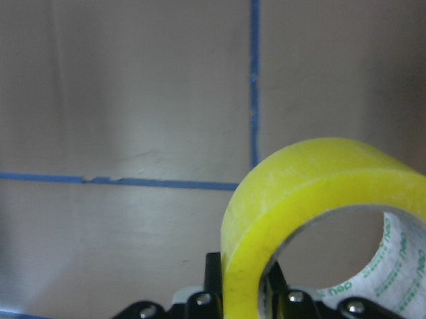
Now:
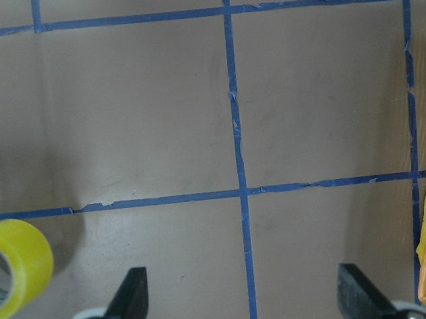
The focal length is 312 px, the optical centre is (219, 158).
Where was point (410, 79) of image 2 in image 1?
out of view
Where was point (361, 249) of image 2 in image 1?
hidden
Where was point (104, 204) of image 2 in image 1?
[111, 179]
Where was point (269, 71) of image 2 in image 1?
[304, 50]
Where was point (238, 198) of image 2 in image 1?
hidden
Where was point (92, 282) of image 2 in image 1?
[99, 250]
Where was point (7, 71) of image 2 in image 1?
[22, 31]
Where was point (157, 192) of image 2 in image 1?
[163, 175]
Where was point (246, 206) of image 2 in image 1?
hidden
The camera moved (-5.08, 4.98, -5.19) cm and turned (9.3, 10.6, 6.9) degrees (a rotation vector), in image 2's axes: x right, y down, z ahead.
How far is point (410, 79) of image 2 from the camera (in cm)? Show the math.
Same point in image 1: out of view, so can't triangulate
Depth ≈ 41.7 cm
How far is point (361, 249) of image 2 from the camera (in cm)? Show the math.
Same point in image 1: hidden, so can't triangulate
Depth ≈ 43.5 cm
